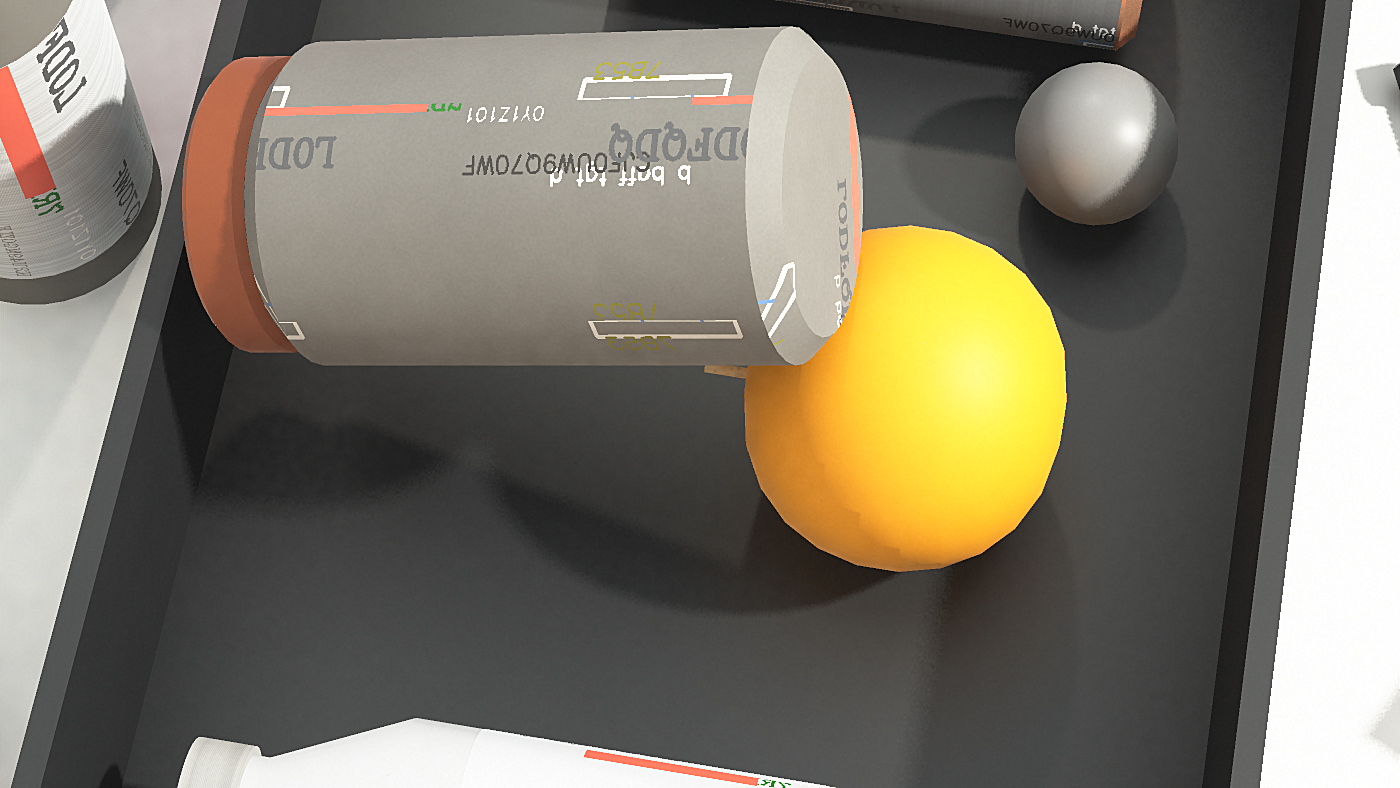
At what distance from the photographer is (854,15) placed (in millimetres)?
895

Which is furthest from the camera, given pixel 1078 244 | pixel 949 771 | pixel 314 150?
pixel 1078 244

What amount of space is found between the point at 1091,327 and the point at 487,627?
0.544 feet

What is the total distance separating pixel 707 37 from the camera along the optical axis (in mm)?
744

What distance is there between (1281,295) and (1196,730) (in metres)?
0.104

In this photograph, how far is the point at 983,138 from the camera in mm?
880

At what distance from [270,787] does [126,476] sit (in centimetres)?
7.6

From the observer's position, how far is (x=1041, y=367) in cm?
78.3

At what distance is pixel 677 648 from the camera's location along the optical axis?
0.827 m

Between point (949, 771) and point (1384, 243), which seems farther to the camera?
point (1384, 243)

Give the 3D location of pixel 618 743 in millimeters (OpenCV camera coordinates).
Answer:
(-19, 82, 817)

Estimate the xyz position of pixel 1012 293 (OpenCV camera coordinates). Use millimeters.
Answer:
(70, -23, 787)

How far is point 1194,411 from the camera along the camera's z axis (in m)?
0.850

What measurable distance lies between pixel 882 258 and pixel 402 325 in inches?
4.34

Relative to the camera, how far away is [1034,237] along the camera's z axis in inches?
34.21

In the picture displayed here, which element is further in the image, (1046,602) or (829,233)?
(1046,602)

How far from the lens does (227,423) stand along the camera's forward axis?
2.793ft
